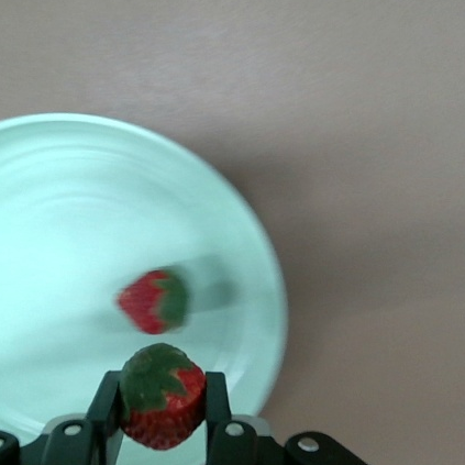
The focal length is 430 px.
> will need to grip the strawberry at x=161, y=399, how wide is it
1.1 in
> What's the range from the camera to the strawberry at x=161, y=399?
5.3 in
